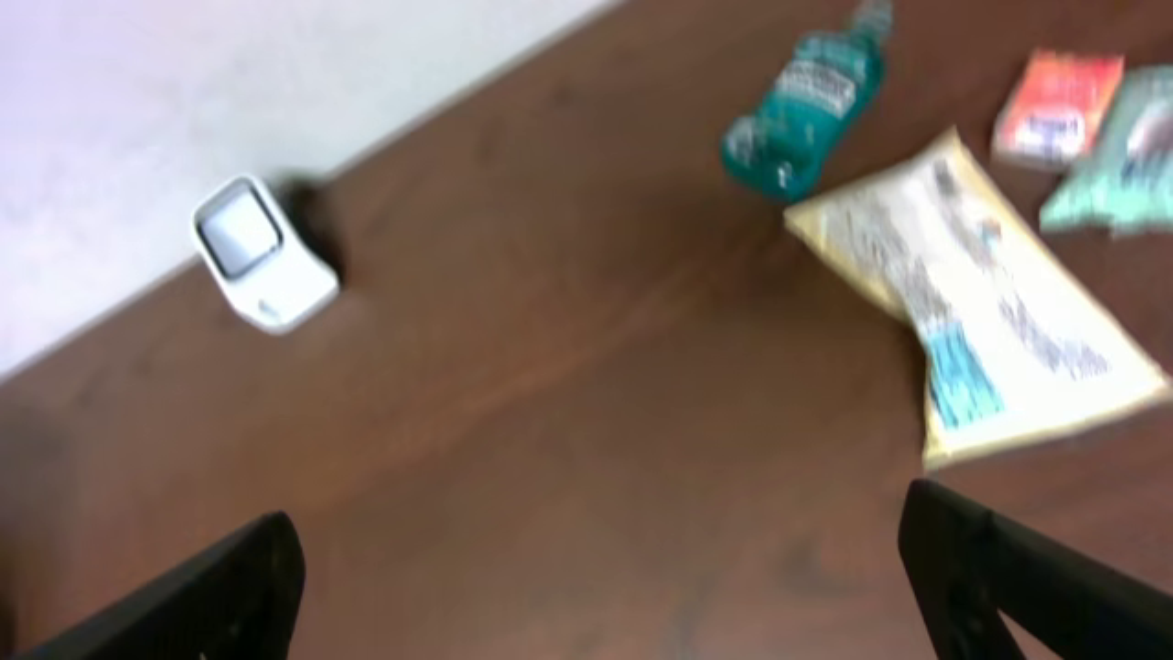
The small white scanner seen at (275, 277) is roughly 8.8 centimetres across.
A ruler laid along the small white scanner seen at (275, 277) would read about 13.8 centimetres.
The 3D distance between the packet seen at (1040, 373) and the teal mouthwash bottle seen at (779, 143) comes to 22.8 centimetres.
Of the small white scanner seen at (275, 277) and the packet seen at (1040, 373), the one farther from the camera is the small white scanner.
